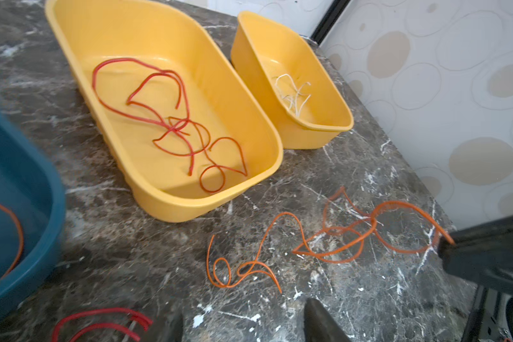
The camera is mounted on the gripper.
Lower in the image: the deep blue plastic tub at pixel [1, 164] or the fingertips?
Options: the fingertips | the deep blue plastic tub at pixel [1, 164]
the fingertips
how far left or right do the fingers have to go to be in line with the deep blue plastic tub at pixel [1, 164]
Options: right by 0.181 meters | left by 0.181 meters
left by 0.181 meters
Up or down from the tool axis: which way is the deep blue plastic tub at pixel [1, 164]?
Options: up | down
up
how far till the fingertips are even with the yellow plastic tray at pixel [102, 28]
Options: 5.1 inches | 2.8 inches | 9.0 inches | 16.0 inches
9.0 inches
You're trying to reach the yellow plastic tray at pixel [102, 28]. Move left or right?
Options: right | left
left
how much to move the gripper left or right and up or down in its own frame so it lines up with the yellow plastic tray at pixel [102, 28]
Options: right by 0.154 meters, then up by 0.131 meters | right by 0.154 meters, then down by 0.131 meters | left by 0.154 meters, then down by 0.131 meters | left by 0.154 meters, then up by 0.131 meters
left by 0.154 meters, then up by 0.131 meters
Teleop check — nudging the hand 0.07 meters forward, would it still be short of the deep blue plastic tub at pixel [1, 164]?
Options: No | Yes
Yes
